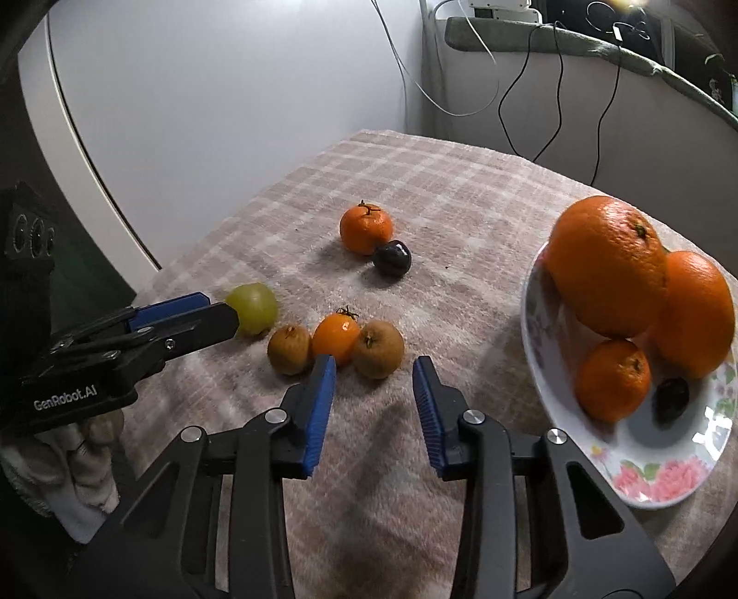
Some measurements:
If you measured straight from the surface at x=462, y=355 to the surface at x=204, y=359 with a ruler, what would you get, in centimetres? No need to be exact. Number only. 16
what's the real distance the surface at x=284, y=154 to the surface at x=207, y=394
Use centimetres. No need to be exact. Number only. 31
The surface at x=388, y=373 closer than 6 cm to the lens? no
What's the depth of the surface at x=284, y=154 in this frame, in centimetres? No need to be exact. Number only. 34
Give me the direct distance from the surface at x=556, y=349 to the surface at x=388, y=373. Use centimetres. No need to be exact. Number only. 8
Find the depth of the surface at x=556, y=349. Use centimetres. No need to be exact. Number only. 11
Quick one: the surface at x=204, y=359 nearer the lens than the surface at x=177, y=219? yes
Report the depth value at the surface at x=462, y=355. Use centimetres. No need to be exact. Number only. 14
